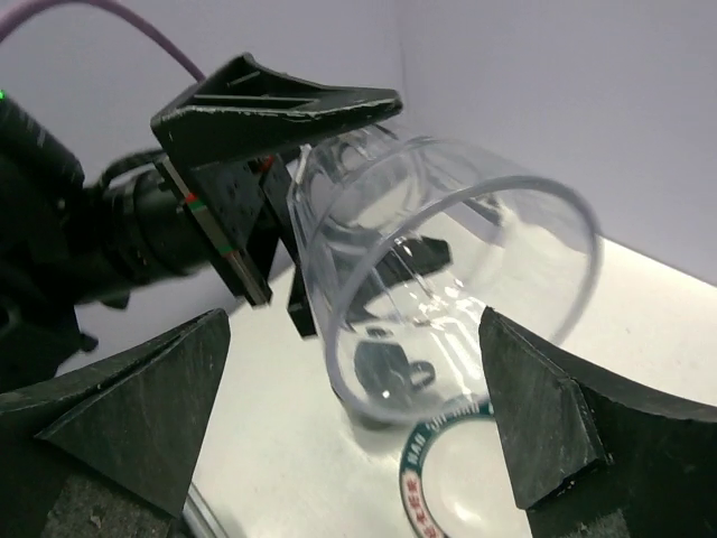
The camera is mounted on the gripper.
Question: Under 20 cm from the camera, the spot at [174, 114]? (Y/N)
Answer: Y.

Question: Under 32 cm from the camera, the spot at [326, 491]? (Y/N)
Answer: N.

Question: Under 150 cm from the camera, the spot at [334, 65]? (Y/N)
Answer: Y.

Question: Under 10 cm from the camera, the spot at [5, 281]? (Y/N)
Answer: N.

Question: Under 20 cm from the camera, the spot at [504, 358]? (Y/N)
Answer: Y.

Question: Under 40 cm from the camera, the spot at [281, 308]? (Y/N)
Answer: N.

